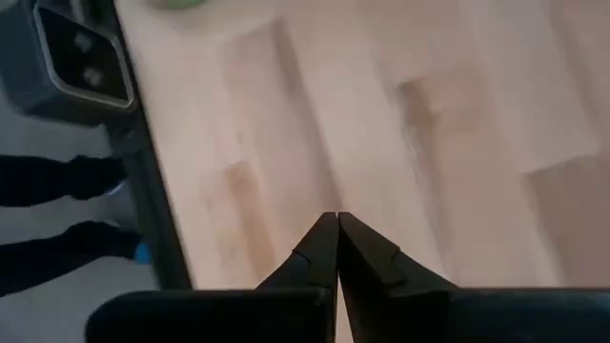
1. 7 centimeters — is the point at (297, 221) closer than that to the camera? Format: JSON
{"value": false}
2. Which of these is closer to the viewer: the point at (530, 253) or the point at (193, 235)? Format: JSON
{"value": "point at (530, 253)"}
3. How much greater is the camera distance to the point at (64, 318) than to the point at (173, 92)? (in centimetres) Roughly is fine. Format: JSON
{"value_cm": 91}
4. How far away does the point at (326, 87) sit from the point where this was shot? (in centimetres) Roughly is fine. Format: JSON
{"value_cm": 17}
